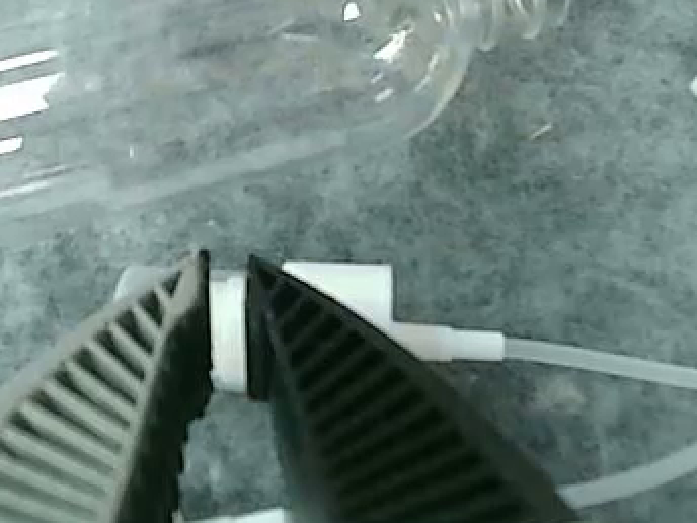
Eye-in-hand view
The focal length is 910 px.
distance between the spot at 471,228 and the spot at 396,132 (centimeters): 1.9
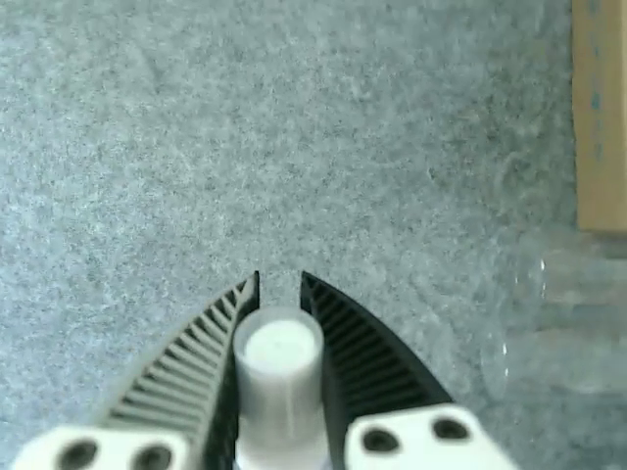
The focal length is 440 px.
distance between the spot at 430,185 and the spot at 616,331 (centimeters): 12.3
